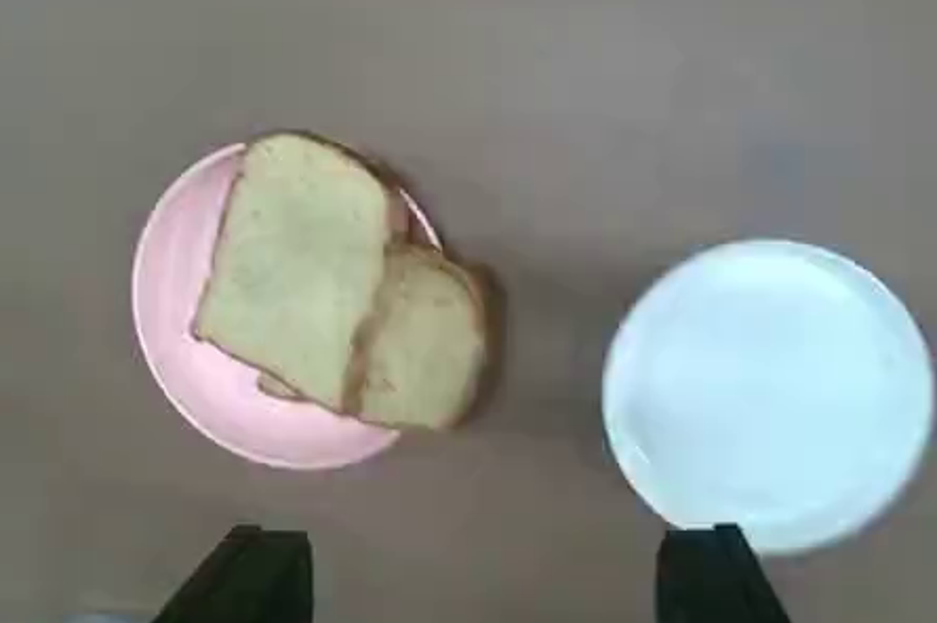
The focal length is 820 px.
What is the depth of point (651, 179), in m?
0.474
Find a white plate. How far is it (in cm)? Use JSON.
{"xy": [771, 371], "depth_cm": 47.7}
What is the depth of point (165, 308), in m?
0.498
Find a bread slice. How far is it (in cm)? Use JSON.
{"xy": [312, 224], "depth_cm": 45.8}
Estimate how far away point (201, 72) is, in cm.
49.4
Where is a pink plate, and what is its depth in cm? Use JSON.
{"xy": [209, 388], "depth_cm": 50.3}
